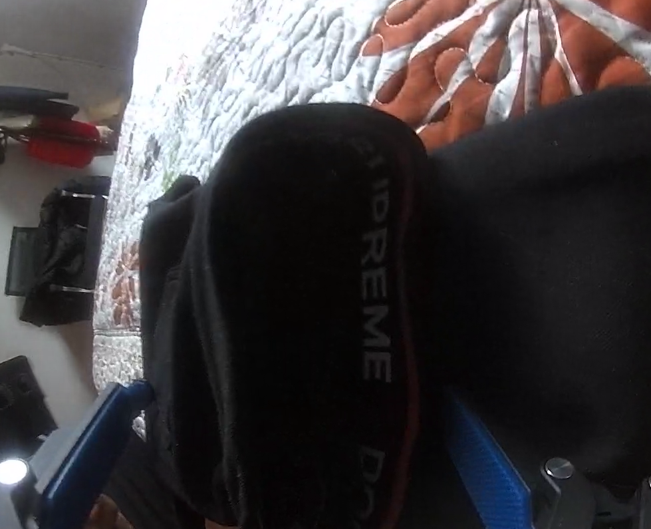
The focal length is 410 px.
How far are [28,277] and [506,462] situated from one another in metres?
2.564

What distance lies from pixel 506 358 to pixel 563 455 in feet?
0.102

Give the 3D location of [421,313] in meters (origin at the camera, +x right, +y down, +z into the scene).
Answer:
(0.027, 0.014, 0.114)

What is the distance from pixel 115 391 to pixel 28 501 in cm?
4.9

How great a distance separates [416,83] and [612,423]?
0.414 feet

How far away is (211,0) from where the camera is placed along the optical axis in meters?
0.441

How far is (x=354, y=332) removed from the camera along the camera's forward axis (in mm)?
106

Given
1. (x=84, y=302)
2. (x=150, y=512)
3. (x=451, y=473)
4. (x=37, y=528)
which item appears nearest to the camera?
(x=37, y=528)

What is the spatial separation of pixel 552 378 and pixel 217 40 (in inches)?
16.10

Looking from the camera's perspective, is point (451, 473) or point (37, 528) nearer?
point (37, 528)

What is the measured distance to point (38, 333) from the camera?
6.478ft

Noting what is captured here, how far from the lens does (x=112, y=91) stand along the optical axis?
2439 mm

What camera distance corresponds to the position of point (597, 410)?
0.248 feet

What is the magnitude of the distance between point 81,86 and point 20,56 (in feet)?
1.809

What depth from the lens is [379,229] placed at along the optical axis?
0.336ft

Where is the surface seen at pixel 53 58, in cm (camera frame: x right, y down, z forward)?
(-186.9, -148.5, 212.7)

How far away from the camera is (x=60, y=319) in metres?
1.855

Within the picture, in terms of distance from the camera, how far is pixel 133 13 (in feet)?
6.742

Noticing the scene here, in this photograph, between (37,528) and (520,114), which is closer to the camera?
(37,528)

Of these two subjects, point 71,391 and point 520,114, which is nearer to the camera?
point 520,114

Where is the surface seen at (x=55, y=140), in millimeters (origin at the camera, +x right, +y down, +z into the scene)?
(-1602, -766, 1978)

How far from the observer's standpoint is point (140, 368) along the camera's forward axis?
451 mm

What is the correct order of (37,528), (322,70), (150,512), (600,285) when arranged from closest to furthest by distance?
(37,528), (600,285), (322,70), (150,512)
